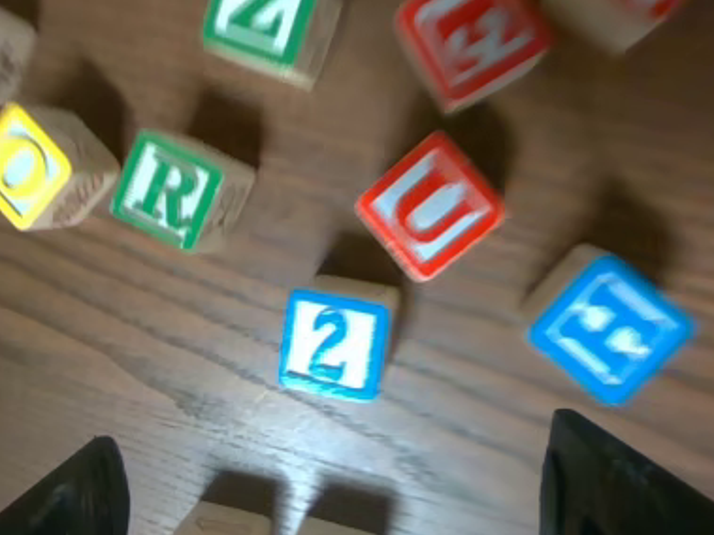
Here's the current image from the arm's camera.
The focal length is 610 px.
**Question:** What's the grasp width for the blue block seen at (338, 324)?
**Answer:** approx. 29 millimeters

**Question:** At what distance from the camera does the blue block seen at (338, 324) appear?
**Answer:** approx. 174 millimeters

